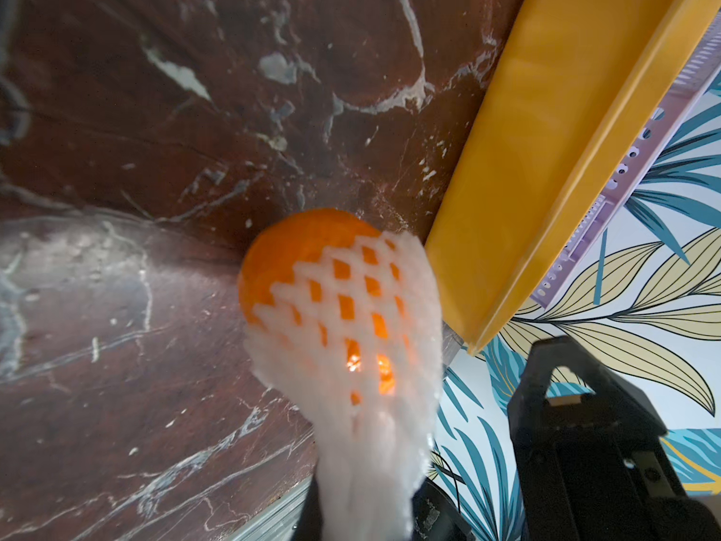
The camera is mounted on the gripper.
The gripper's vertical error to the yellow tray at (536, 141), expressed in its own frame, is 6.3 cm up.
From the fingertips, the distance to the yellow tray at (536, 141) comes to 15.5 cm.
